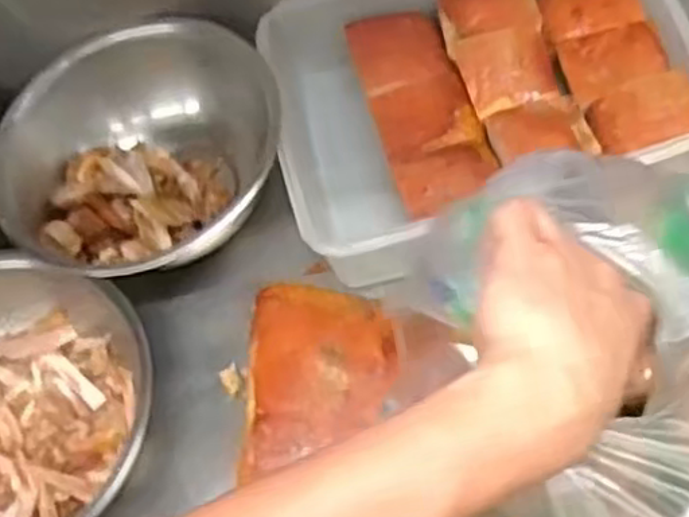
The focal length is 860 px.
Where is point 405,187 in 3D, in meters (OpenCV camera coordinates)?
(0.052, -0.057, 0.700)

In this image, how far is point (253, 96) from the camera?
0.72 m

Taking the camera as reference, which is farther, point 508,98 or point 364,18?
point 364,18

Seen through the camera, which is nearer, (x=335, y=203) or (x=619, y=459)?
(x=619, y=459)

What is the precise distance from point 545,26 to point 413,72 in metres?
0.12

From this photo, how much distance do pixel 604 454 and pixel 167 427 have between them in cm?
41.9

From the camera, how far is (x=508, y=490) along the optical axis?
33.2cm

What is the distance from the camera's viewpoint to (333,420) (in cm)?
57.8

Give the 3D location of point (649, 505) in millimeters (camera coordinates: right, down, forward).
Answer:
(156, 127, 415)

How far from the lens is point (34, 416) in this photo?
0.69 metres

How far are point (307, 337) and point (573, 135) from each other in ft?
0.92

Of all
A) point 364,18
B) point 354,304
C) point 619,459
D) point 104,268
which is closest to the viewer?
point 619,459

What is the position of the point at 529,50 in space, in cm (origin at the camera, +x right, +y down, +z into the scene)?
(16.1, -17.9, 72.9)

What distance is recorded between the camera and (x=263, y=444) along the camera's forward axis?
0.57m

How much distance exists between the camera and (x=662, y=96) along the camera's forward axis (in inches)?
26.59

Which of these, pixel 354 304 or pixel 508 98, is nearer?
pixel 354 304

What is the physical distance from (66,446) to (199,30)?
1.116 ft

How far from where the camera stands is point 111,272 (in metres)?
0.71

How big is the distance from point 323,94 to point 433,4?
5.09 inches

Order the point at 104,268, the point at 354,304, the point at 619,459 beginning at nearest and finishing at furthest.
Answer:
1. the point at 619,459
2. the point at 354,304
3. the point at 104,268

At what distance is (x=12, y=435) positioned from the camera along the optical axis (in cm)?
68.0

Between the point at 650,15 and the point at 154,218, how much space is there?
0.45m

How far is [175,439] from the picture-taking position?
736 millimetres
